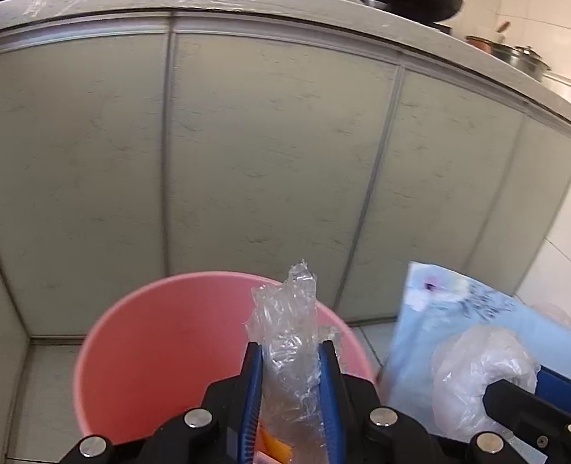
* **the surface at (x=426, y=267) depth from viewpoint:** 395 millimetres
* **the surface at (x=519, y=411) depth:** 101 millimetres
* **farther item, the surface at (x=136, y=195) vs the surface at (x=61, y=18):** the surface at (x=136, y=195)
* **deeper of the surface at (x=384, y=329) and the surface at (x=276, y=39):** the surface at (x=384, y=329)
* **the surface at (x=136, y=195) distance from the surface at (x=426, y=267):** 478 millimetres
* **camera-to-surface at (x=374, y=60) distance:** 546 millimetres
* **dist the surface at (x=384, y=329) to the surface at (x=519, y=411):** 880 millimetres
